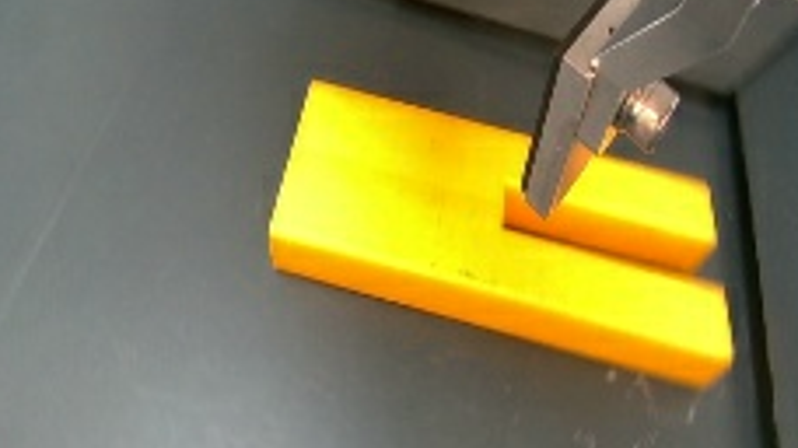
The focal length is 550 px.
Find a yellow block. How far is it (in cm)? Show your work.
Position in the image: (379, 197)
Edges: (289, 170), (723, 293)
Apparent size = √((723 − 289)² + (293 − 170)²) = 451 px
True size ≈ 14.8 cm
Depth = focal length × true size / apparent size = 550 × 14.8 / 451 = 18.0 cm
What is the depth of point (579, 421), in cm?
17.6
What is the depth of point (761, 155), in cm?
21.4
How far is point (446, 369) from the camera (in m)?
0.181
